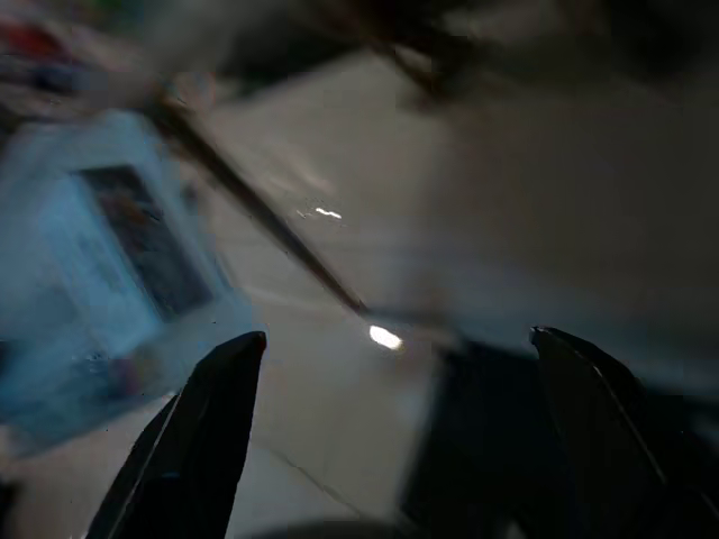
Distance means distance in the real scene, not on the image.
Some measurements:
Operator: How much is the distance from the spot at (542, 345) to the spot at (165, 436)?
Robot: 3.3 inches
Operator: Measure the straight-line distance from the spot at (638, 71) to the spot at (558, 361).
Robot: 38.8 inches
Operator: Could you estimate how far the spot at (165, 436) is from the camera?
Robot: 2.8 inches
